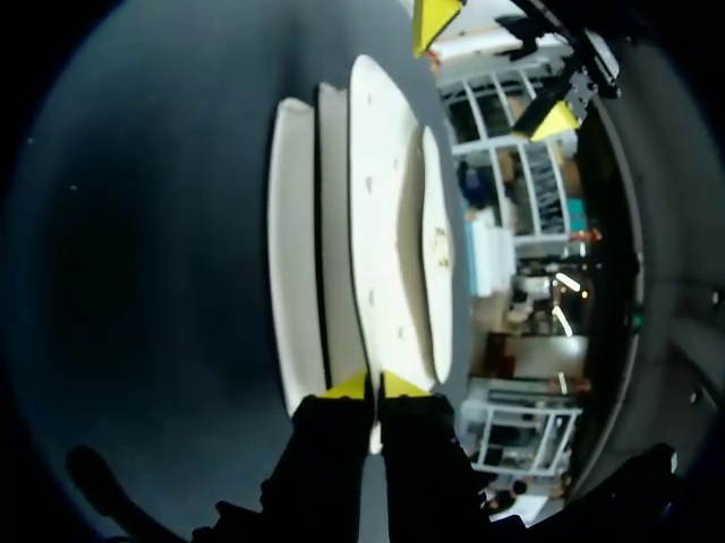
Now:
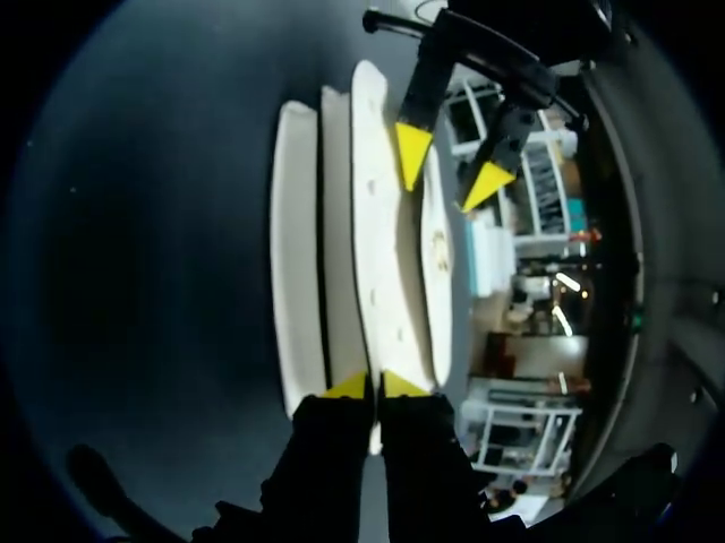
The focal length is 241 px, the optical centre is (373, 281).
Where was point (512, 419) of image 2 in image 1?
[512, 419]
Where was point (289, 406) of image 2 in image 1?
[289, 406]
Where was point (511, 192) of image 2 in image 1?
[511, 192]
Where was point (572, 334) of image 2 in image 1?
[572, 334]
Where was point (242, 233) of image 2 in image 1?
[242, 230]
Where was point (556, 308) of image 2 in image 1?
[556, 308]
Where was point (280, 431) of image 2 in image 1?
[280, 431]
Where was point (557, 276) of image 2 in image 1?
[557, 276]
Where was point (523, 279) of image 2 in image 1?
[523, 280]
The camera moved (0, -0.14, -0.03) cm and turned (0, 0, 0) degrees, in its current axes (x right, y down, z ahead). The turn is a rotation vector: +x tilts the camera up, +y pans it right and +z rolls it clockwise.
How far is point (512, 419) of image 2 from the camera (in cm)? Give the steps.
Match in image 1: (512, 419)
Lens distortion: too large to triangulate
Depth: about 249.3 cm
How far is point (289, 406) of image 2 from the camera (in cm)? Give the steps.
Match in image 1: (289, 406)
Lens distortion: too large to triangulate
Depth: about 11.8 cm
